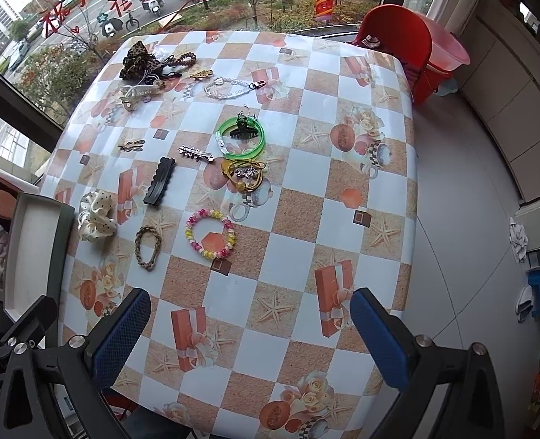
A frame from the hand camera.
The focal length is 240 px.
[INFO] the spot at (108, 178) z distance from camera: 34 cm.
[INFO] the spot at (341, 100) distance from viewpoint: 37 cm.
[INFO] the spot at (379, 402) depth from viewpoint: 74 cm.
